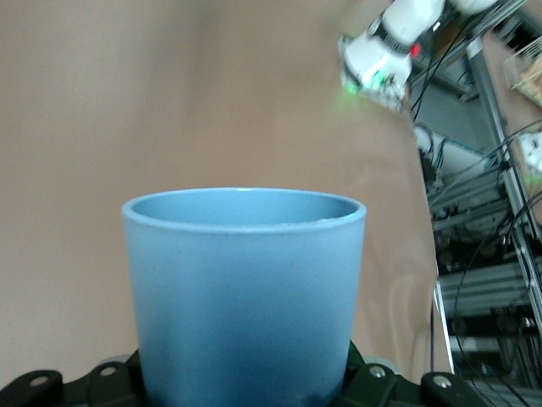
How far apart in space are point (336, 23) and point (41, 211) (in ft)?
3.157

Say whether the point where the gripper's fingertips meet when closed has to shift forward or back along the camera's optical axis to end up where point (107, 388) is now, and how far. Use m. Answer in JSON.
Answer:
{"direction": "back", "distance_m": 0.065}

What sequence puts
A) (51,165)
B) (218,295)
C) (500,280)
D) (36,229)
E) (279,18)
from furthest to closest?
(500,280) → (279,18) → (51,165) → (36,229) → (218,295)

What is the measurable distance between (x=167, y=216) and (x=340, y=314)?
0.231 feet

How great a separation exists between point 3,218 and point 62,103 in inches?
8.25

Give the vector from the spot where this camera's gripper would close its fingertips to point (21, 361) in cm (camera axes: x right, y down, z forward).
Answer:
(-30.3, 13.0, 24.2)

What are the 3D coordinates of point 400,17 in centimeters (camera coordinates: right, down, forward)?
(32.6, -48.9, 83.9)

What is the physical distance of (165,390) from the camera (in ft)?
0.299

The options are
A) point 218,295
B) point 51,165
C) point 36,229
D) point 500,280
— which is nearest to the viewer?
point 218,295

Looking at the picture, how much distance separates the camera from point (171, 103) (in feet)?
2.095

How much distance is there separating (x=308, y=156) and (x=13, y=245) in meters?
0.565

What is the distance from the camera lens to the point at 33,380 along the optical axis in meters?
0.102

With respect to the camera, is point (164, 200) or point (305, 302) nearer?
point (305, 302)

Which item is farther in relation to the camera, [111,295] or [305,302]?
[111,295]

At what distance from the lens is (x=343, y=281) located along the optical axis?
9.1 cm

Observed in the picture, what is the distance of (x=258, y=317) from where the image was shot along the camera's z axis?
8.0cm

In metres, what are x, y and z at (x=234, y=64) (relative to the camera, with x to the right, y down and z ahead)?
(-0.091, -0.328, 0.753)

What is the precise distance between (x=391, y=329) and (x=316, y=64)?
69.6 cm

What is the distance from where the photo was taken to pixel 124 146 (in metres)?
0.565

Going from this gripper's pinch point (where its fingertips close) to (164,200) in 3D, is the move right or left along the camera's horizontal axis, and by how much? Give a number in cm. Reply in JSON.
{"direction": "left", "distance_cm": 3.0}

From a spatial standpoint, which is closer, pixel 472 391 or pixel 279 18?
pixel 472 391

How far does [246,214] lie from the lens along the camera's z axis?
0.139 metres

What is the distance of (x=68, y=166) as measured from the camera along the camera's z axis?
51.1 cm

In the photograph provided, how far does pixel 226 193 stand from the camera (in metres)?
0.135

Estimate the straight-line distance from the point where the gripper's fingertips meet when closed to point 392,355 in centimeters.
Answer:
61.6

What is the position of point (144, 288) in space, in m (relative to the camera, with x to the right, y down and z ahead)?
(-0.034, 0.022, 0.087)

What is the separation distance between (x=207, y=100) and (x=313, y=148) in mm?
266
